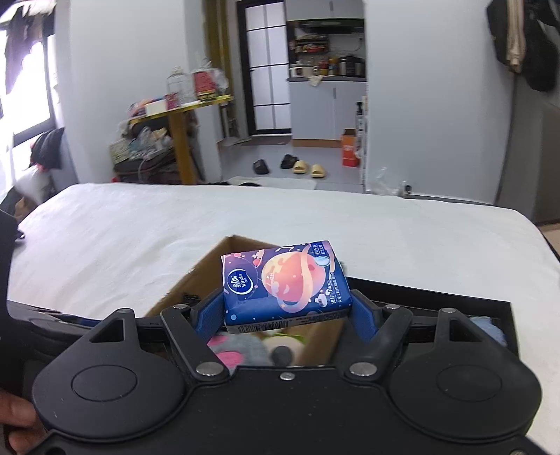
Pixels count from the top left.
Of the point at 195,423 and the point at 363,186, the one with the larger depth is the point at 363,186.
The depth gap between the point at 378,212 and the farther point at 362,154 is 116 centimetres.
Measured from the camera, the point at 131,215 is 66 centimetres away.
The actual distance between the point at 250,180 and the point at 131,215 is close to 132 centimetres.
The depth of the point at 250,180 is 193 centimetres.
The distance from the camera to the point at 336,70 is 241 centimetres.
The distance separating the point at 362,154 and the point at 195,423 is roughly 188 centimetres.
The estimated distance from the point at 378,212 to the point at 363,186 is 126 centimetres.
